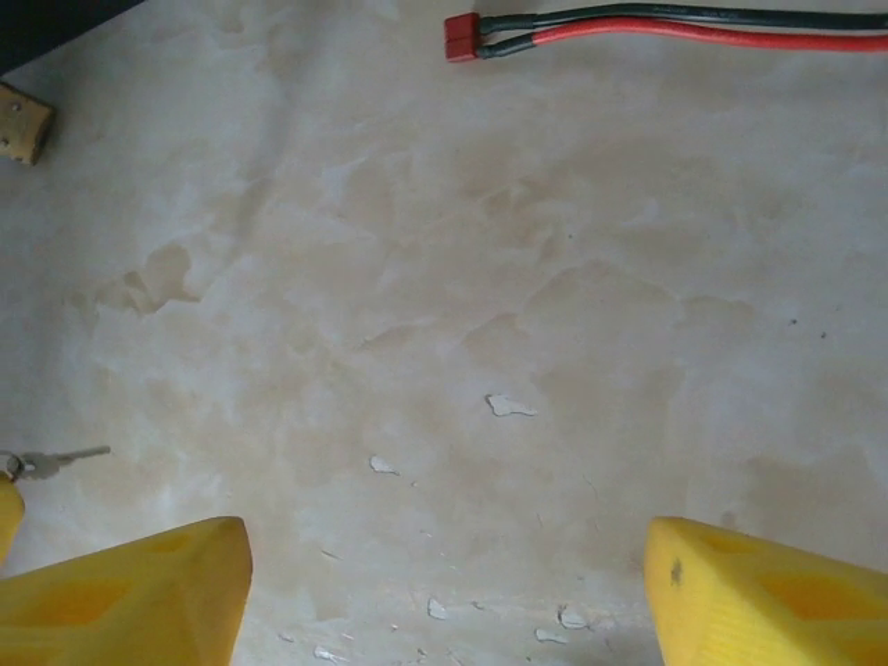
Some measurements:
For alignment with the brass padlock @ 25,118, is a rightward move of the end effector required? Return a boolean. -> false
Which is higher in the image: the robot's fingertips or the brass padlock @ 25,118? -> the brass padlock @ 25,118
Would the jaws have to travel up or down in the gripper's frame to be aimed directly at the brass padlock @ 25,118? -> up
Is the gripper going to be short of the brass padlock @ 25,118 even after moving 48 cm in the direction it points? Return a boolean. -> false
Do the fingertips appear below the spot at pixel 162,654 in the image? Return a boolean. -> false
